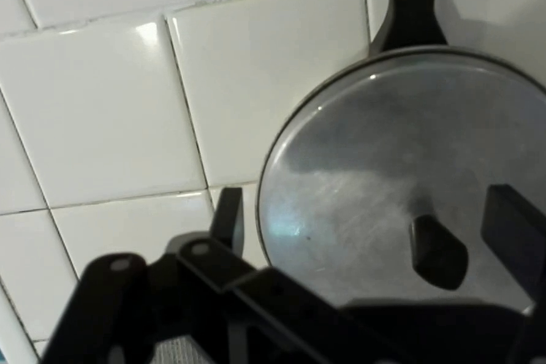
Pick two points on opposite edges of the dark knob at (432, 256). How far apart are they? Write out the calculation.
Actual span ≈ 2.2 cm
Opposite edges: (417, 273), (453, 235)
Apparent span = √((453 − 417)² + (273 − 235)²) = 52 px
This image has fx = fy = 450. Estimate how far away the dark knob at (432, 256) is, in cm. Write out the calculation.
Depth = focal length × actual span ÷ apparent span = 450 × 2.2 ÷ 52 = 19.0 cm
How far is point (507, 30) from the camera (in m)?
0.243
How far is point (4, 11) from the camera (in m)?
0.253
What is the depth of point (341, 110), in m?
0.193
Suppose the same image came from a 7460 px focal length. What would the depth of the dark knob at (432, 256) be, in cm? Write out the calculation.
Depth = focal length × actual span ÷ apparent span = 7460 × 2.2 ÷ 52 = 315.6 cm
